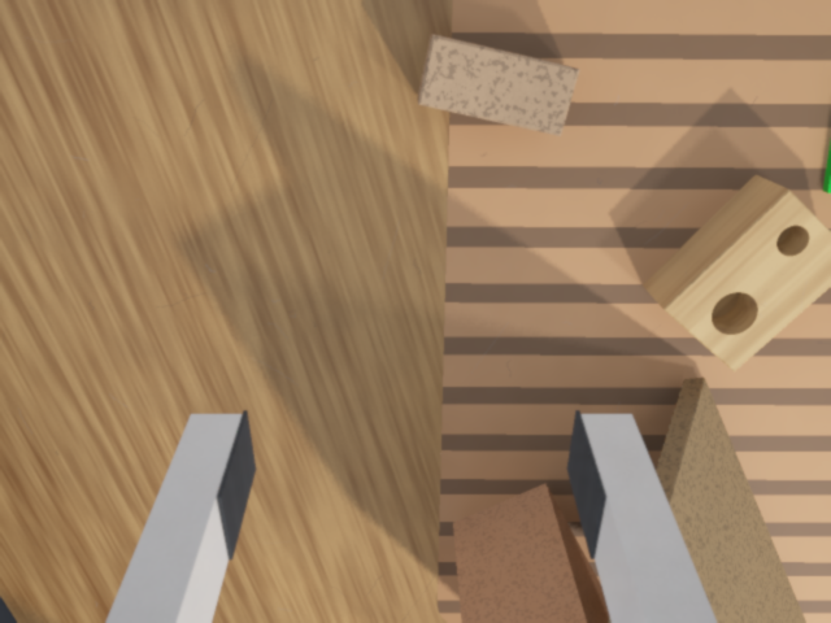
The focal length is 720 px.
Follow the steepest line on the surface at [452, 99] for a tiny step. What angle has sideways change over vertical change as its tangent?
90 deg
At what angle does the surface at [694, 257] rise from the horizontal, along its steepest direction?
90 deg
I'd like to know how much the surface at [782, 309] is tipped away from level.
0 deg
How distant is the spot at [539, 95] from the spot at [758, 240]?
10 cm
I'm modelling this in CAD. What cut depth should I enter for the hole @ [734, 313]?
2 cm
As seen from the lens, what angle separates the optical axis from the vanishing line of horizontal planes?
68 deg
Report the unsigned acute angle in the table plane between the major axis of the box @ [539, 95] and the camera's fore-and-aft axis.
77 deg
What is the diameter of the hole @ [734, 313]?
2 cm
